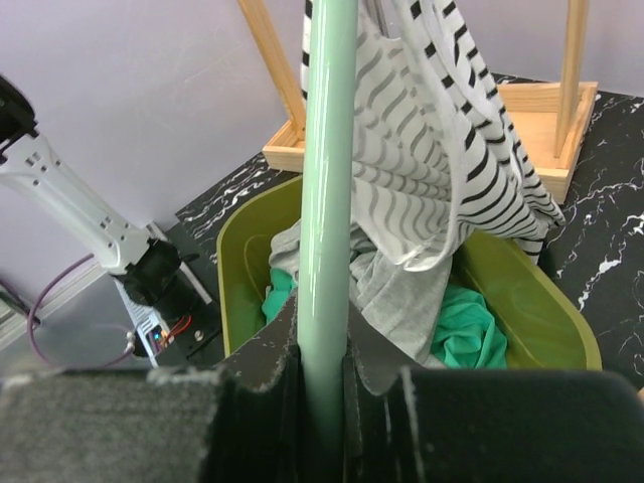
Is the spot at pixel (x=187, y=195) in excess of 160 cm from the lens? no
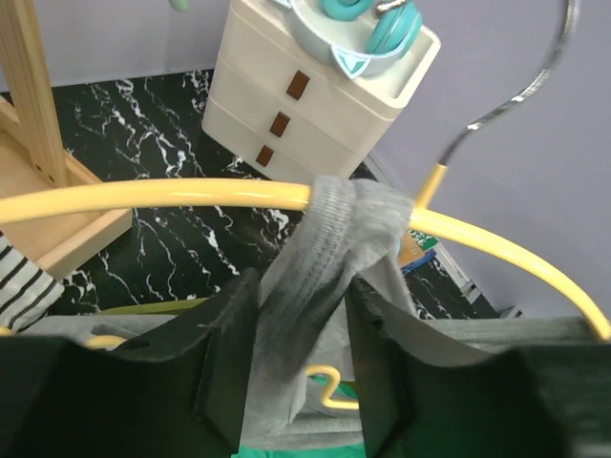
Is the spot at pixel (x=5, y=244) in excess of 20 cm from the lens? yes
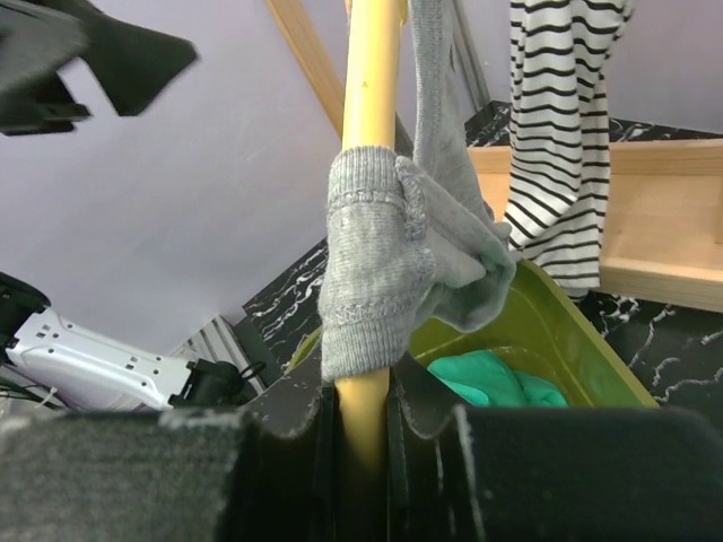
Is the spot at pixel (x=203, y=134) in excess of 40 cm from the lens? yes
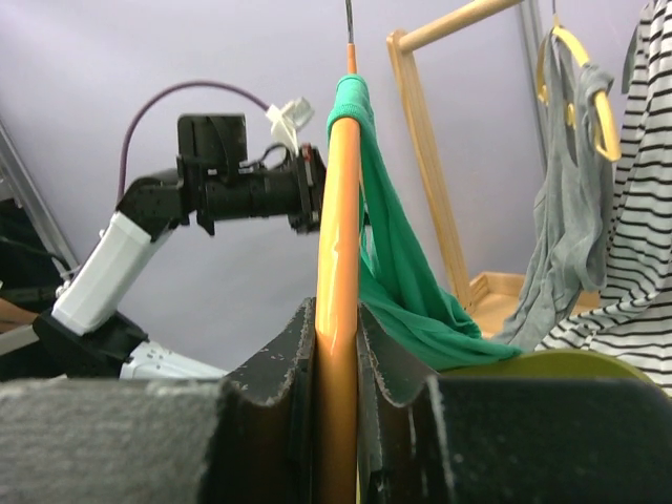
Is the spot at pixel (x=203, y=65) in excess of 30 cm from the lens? yes
